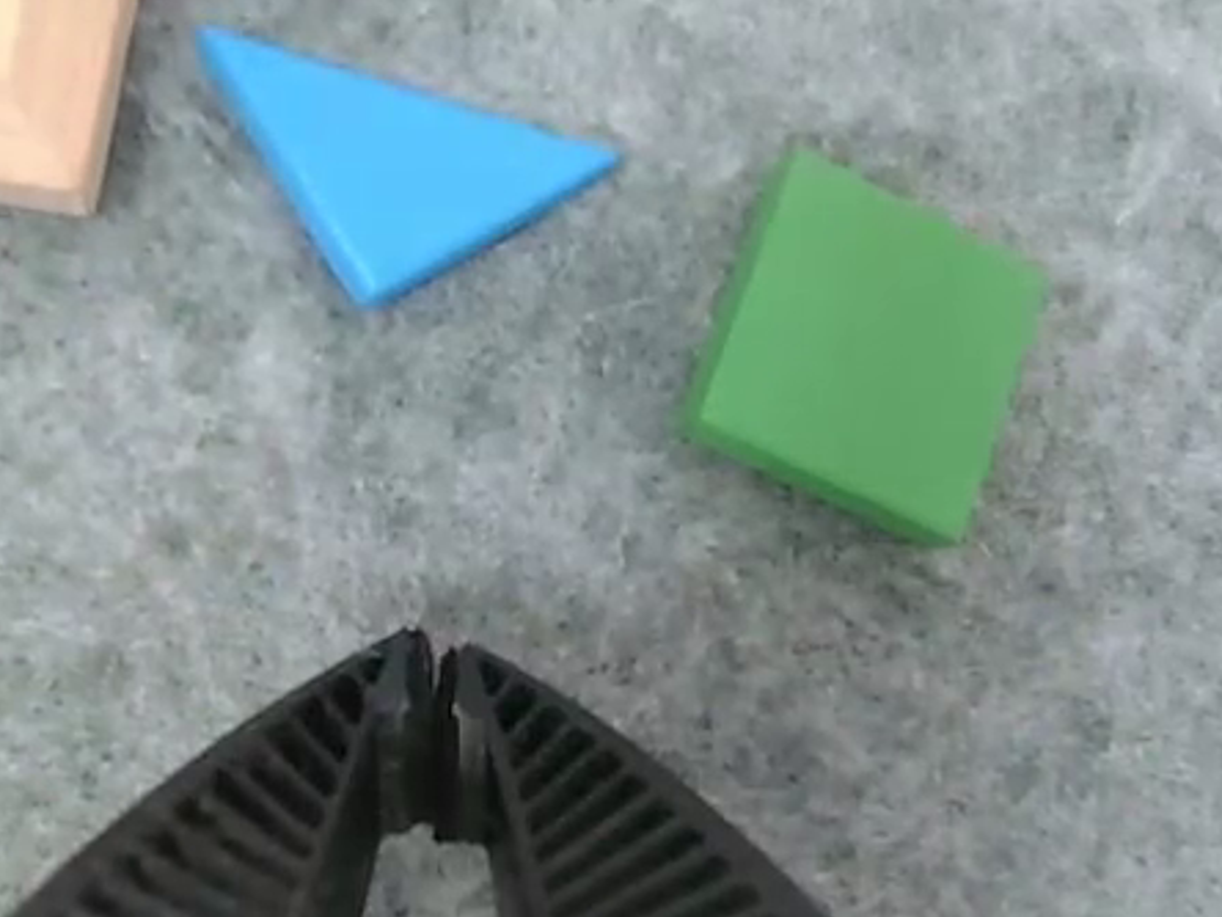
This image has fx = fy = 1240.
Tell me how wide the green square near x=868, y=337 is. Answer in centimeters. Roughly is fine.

4 centimeters.

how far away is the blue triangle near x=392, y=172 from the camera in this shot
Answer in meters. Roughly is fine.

0.14 meters.

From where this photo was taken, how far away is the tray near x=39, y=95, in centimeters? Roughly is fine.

13 centimeters.

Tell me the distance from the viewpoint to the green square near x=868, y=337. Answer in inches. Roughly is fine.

6 inches.

